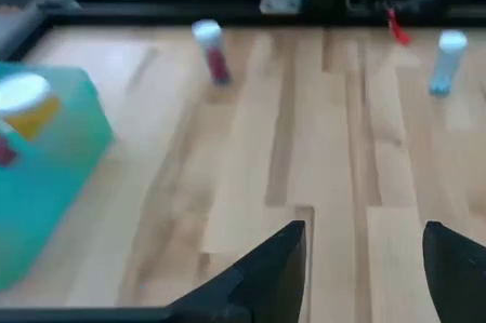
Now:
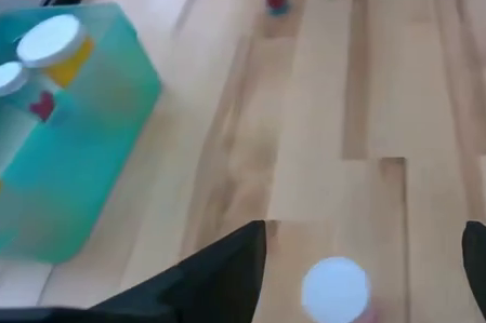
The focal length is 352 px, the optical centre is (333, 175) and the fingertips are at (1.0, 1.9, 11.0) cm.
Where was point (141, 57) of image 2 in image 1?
[99, 114]
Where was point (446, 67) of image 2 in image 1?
[349, 139]
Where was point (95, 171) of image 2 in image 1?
[46, 209]
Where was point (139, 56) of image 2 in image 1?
[97, 113]
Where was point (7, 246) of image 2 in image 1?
out of view
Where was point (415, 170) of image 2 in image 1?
[319, 217]
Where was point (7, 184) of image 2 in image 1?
out of view
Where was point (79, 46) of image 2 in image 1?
[45, 103]
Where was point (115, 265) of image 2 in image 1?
[56, 294]
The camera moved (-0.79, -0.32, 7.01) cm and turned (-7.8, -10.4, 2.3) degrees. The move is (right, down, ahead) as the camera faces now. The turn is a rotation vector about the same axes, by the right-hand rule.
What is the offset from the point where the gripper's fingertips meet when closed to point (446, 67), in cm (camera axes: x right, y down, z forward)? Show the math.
In image 1: (349, 139)
Lens distortion: small
With the camera's turn undone = (349, 139) rotated by (7.8, 10.4, -2.3) degrees = (413, 86)
Shift in x = 413 - 446 = -33 px
Pixels from centre = 413 - 333 = 80 px
Depth = (focal length * move right - pixels from centre * move ahead) / shift = (352 * (-0.79) - 80 * 7.01) / (-33) = (-278.08 - 560.8) / (-33) = -838.88 / (-33) = 25.4 cm
Right of the camera = (x - centre x) * depth / focal length = (446 - 333) * 25.4 / 352 = 8.2 cm
Down from the camera = (y - centre y) * depth / focal length = (67 - 175) * 25.4 / 352 = -7.8 cm
From the fingertips = (right, down, depth) - fingertips = (8.2, -7.8, 25.4) - (1.0, 1.9, 11.0) = (7.2, -9.7, 14.4) cm
Would the fingertips close on that exact spot? no
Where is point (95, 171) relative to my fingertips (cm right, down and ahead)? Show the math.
In image 1: (46, 209)
Lens distortion: small
With the camera's turn undone = (46, 209) rotated by (7.8, 10.4, -2.3) degrees = (141, 169)
Shift in x = 141 - 95 = 46 px
Pixels from centre = 141 - 333 = -192 px
Depth = (focal length * move right - pixels from centre * move ahead) / shift = (352 * (-0.79) - (-192) * 7.01) / 46 = (-278.08 - (-1345.92)) / 46 = 1067.84 / 46 = 23.2 cm
Right of the camera = (x - centre x) * depth / focal length = (95 - 333) * 23.2 / 352 = -15.7 cm
Down from the camera = (y - centre y) * depth / focal length = (171 - 175) * 23.2 / 352 = -0.3 cm
From the fingertips = (right, down, depth) - fingertips = (-15.7, -0.3, 23.2) - (1.0, 1.9, 11.0) = (-16.7, -2.2, 12.2) cm
Would the fingertips close on that exact spot? no
